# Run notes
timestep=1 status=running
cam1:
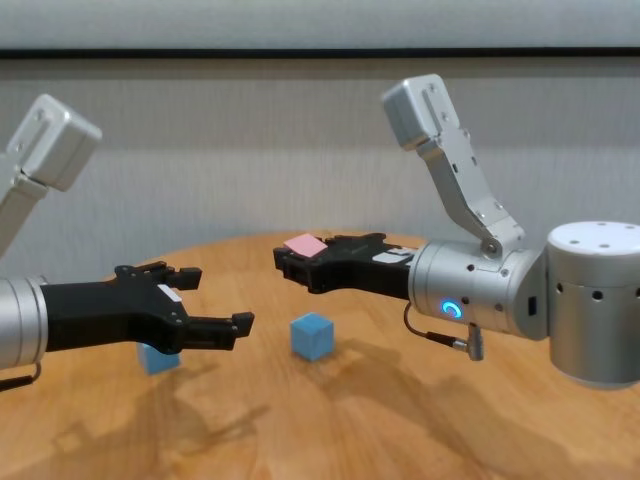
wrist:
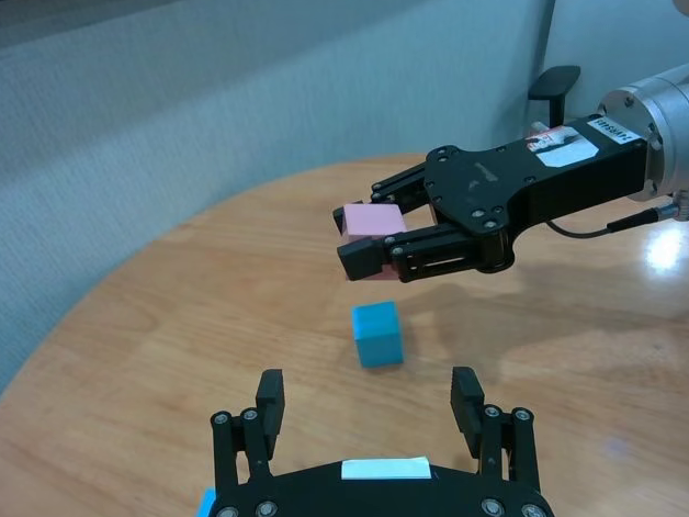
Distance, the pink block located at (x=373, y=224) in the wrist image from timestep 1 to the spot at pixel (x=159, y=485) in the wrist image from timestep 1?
roughly 19.9 cm
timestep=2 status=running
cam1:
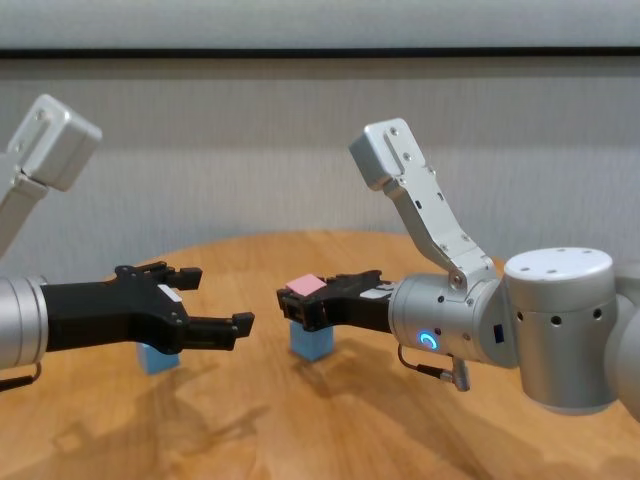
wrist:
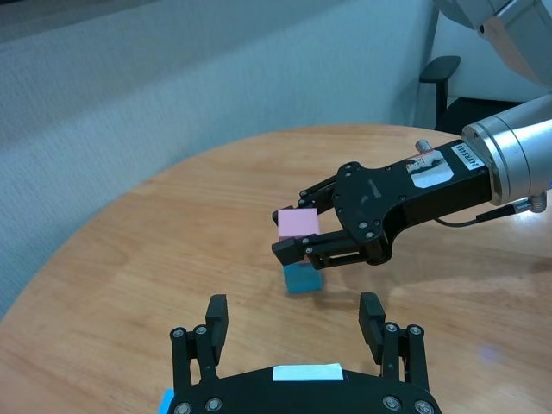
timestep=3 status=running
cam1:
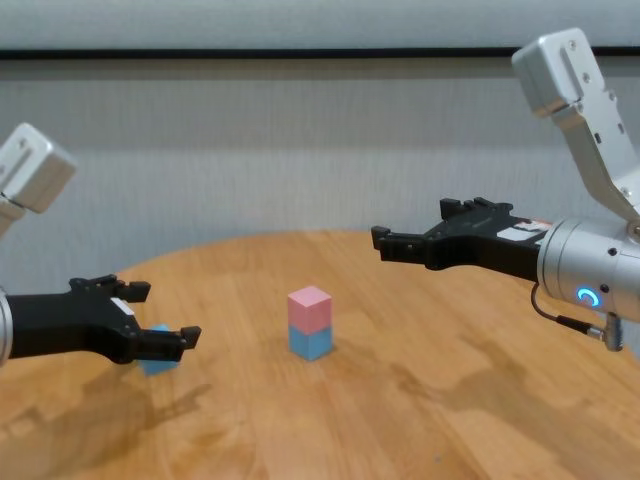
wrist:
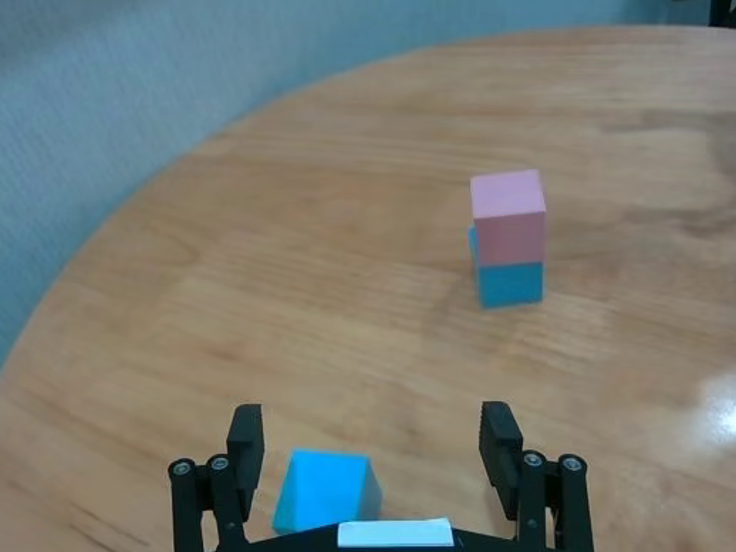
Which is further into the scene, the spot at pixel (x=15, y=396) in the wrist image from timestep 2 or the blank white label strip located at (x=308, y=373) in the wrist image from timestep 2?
the spot at pixel (x=15, y=396) in the wrist image from timestep 2
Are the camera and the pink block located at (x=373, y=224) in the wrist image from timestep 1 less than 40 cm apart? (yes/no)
yes
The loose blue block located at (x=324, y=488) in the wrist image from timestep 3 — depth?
roughly 19.8 cm
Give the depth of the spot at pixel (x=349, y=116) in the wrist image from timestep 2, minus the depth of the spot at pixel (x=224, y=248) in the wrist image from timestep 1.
48.7 cm
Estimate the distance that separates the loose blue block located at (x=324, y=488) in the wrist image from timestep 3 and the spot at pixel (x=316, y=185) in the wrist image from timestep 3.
roughly 23.9 cm
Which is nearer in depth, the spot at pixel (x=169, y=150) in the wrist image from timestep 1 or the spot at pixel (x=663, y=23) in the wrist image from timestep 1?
the spot at pixel (x=169, y=150) in the wrist image from timestep 1
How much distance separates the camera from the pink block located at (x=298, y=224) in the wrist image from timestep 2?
roughly 25.3 cm
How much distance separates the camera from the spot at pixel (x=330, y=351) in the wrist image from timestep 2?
roughly 24.8 cm
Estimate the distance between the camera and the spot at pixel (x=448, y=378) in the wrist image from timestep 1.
roughly 27.7 cm
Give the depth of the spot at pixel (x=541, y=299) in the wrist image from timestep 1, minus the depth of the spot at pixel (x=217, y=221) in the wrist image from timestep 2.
-7.6 cm
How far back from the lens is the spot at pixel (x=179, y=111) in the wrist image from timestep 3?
roughly 44.9 cm
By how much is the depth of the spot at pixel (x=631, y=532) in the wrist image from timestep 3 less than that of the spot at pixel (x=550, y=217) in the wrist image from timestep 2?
10.9 cm
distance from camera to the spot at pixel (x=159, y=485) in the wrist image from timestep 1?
roughly 25.1 cm
